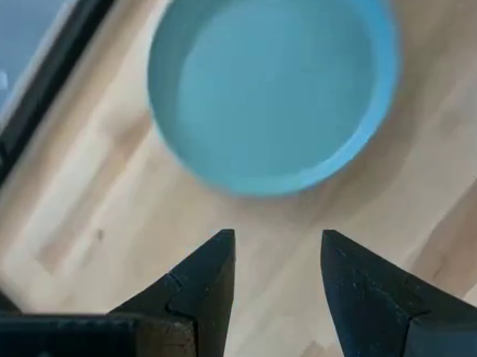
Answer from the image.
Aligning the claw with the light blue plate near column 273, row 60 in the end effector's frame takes 7 millimeters to the right and 53 millimeters up.
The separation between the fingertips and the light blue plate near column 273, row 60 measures 200 millimeters.
